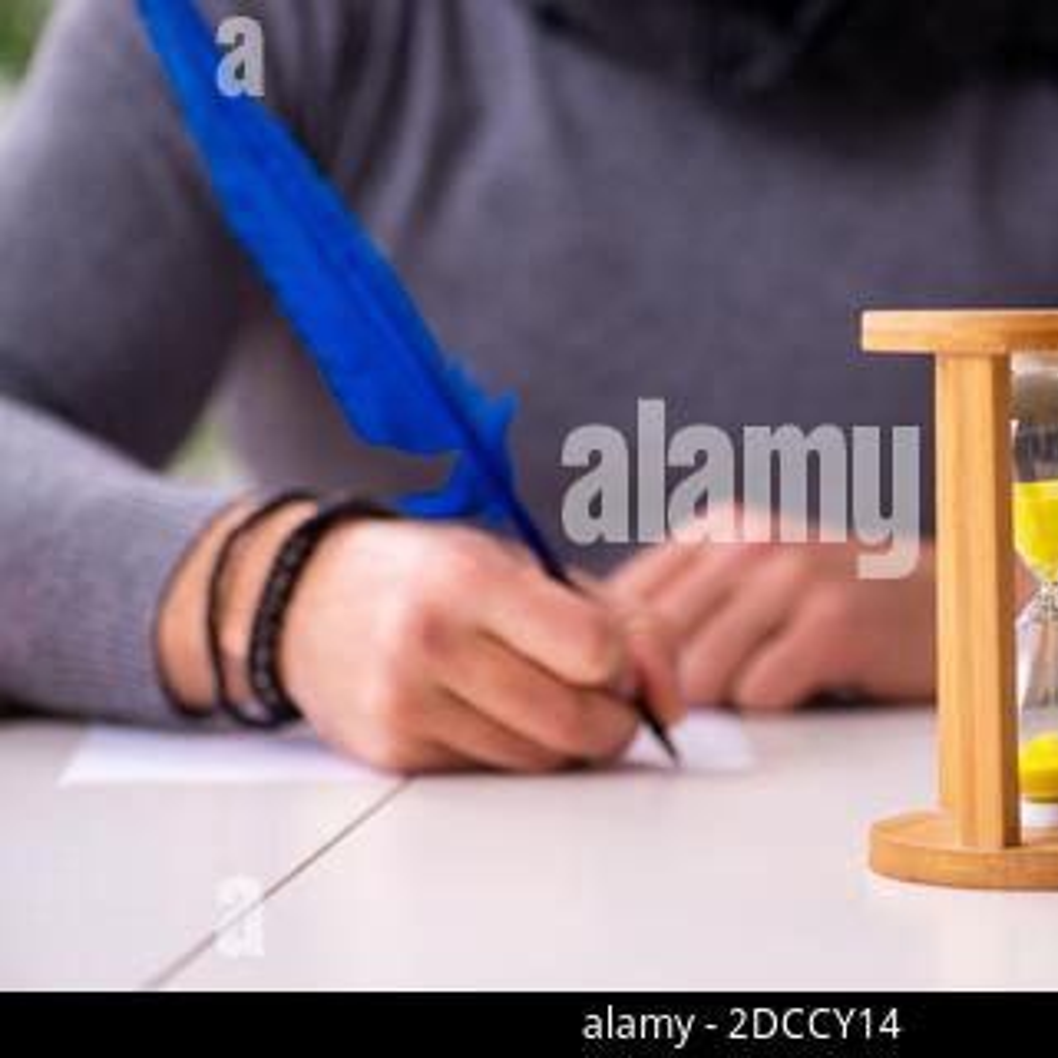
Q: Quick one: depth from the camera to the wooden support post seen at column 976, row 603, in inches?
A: approx. 44.9 inches
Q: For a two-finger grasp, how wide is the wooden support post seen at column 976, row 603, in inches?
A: approx. 0.8 inches
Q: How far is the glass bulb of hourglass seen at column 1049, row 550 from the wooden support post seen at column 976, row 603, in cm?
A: approx. 4.3 centimeters
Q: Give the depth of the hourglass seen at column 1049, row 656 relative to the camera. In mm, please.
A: approx. 1169 millimeters
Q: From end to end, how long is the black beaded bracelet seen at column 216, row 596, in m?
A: approx. 0.078 meters
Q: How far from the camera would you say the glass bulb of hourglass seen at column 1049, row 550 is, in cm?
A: approx. 117.3 centimeters
